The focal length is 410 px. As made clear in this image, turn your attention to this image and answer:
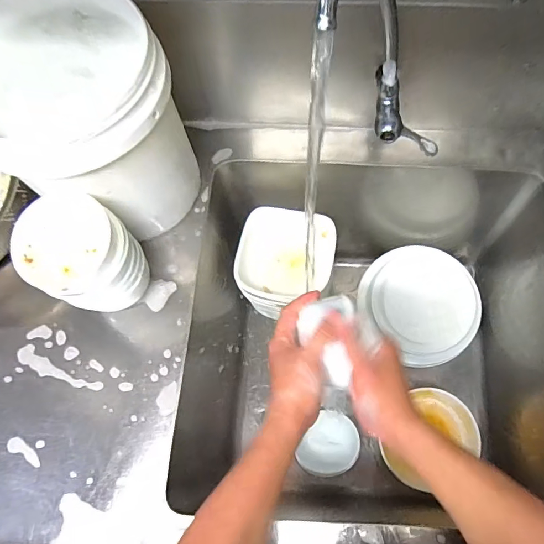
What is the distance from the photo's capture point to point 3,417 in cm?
52.8

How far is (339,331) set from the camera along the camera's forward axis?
395 mm

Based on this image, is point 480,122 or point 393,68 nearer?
point 393,68

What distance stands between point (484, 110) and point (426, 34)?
5.24 inches

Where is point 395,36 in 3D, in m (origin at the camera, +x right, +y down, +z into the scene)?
(0.130, -0.238, 0.443)

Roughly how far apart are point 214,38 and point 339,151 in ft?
0.774

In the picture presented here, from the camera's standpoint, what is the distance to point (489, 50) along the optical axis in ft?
1.679

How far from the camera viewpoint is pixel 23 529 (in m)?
0.466

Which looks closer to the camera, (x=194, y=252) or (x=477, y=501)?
(x=477, y=501)

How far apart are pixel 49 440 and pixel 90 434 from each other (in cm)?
4.9

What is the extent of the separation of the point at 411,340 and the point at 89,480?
52.2cm

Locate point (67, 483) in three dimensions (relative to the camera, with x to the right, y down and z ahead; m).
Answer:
(-0.234, 0.249, 0.481)

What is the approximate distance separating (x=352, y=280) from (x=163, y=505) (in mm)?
579

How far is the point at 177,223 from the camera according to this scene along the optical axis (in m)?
0.609

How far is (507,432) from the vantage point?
23.80 inches

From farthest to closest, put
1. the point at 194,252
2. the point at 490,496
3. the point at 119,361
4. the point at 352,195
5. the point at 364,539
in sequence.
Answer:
the point at 352,195
the point at 194,252
the point at 119,361
the point at 364,539
the point at 490,496

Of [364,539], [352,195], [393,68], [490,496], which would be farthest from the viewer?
[352,195]

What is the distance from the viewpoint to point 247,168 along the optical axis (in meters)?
0.680

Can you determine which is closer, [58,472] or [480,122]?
[58,472]

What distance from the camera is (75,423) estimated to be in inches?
20.03

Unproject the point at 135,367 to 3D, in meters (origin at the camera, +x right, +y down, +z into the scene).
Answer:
(-0.168, 0.124, 0.528)

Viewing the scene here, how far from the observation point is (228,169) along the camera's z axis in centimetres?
66.3

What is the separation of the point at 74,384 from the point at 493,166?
2.127ft
